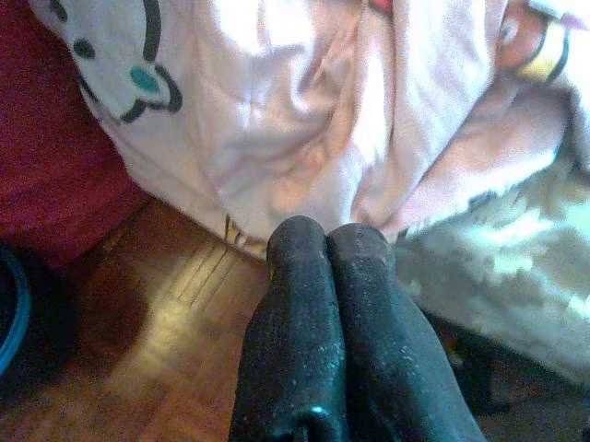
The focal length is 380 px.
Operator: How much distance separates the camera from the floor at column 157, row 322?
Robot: Approx. 63.9 centimetres
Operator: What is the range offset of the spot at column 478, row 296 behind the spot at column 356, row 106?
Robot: Approx. 10.0 centimetres
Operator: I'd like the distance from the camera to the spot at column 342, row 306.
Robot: Approx. 6.8 centimetres
